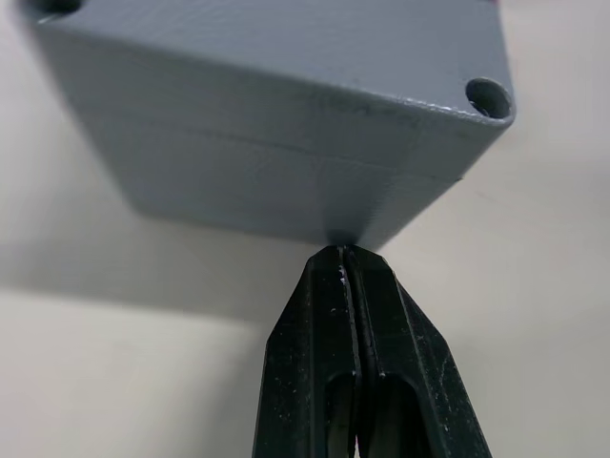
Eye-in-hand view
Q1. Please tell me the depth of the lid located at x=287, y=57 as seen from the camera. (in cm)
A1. Close to 5.1 centimeters.

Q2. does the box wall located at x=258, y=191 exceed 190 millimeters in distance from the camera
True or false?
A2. False

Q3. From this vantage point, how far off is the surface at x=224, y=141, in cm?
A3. Roughly 6.3 centimeters from the viewpoint.

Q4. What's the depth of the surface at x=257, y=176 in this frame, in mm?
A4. Approximately 71 millimeters.

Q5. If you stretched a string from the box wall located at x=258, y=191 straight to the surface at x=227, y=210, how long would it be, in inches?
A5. Estimated: 0.5 inches.

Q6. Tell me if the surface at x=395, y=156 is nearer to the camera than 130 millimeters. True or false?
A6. True

